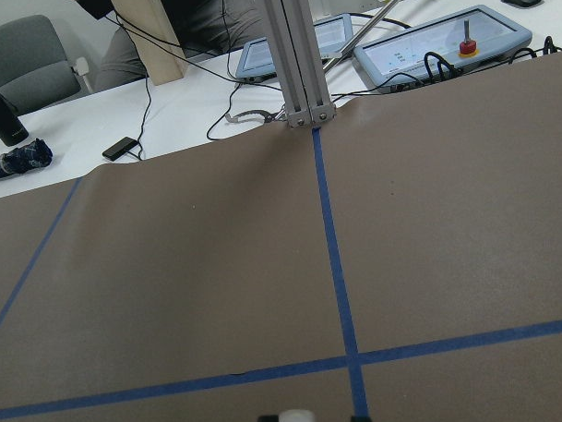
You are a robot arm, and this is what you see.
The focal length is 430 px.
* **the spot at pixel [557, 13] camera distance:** 86.3 cm
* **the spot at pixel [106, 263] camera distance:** 52.6 cm
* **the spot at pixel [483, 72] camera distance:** 60.0 cm
